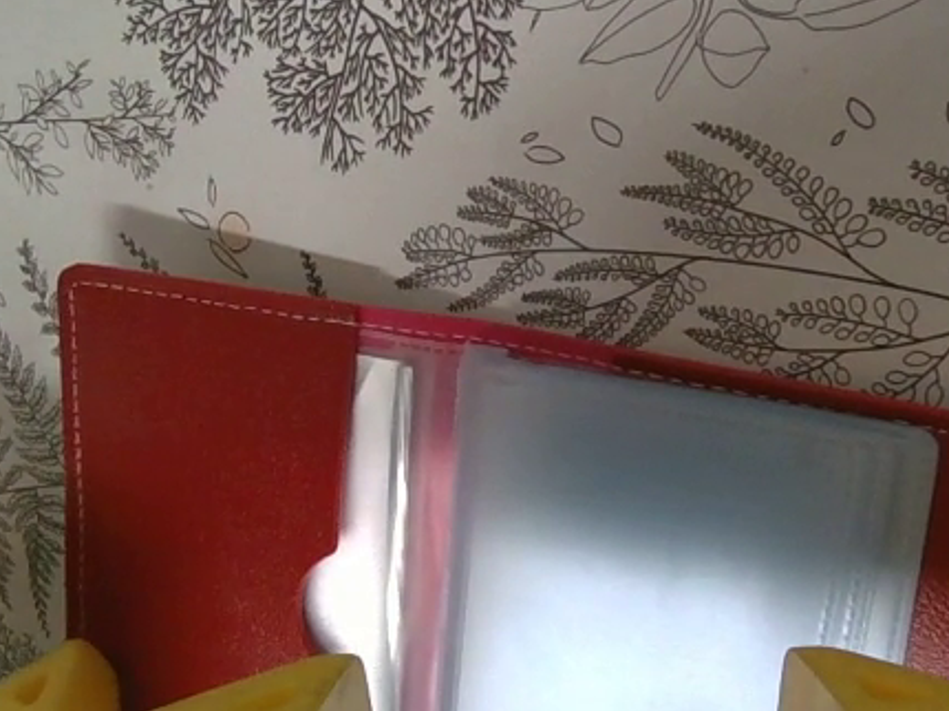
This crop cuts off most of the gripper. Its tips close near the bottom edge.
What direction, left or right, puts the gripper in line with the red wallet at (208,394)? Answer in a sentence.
To line up with the red wallet at (208,394), the gripper must shift left.
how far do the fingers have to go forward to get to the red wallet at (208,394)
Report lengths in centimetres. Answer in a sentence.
In the gripper's forward direction, the gap from the tips to the red wallet at (208,394) measures 6.3 centimetres.
